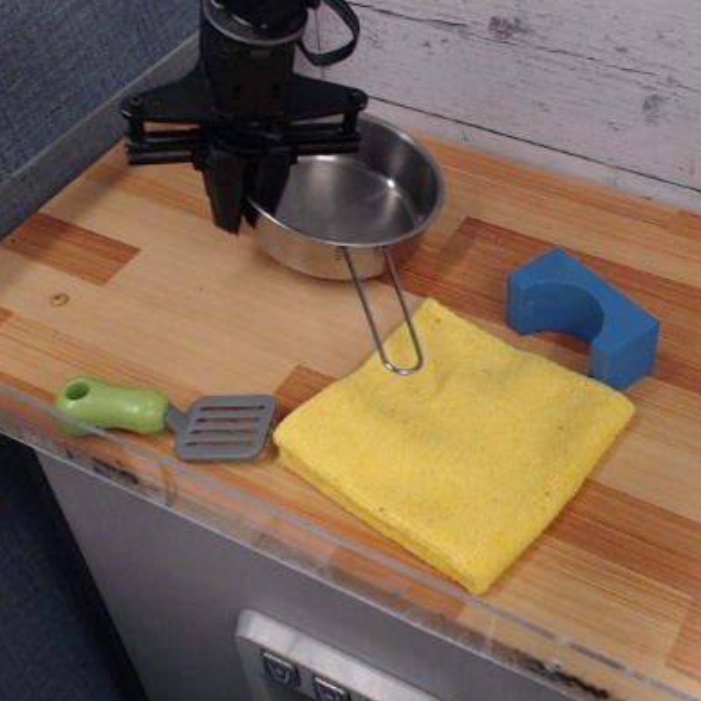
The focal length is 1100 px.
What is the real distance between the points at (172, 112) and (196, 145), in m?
0.021
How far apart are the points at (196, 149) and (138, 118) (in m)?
0.031
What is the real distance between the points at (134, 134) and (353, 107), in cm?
9.1
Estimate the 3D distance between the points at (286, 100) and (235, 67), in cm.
2.8
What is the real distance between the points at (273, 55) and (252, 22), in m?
0.018
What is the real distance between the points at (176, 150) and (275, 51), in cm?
6.5
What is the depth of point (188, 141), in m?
0.460
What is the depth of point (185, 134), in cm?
46.2
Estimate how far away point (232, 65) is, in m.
0.427
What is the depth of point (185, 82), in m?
0.456
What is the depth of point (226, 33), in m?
0.412
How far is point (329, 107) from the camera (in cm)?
46.6
